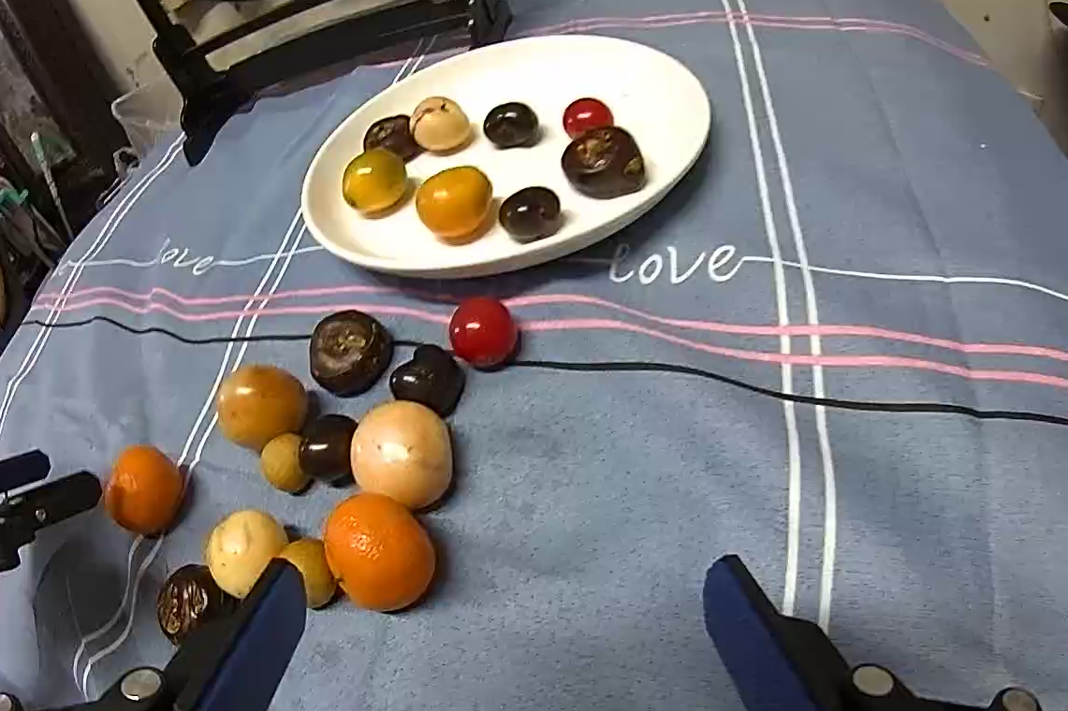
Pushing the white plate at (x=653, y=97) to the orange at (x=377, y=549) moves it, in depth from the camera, closer
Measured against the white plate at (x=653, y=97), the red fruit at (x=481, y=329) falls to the left in the image.
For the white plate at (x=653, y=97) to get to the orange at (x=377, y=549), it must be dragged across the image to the left.
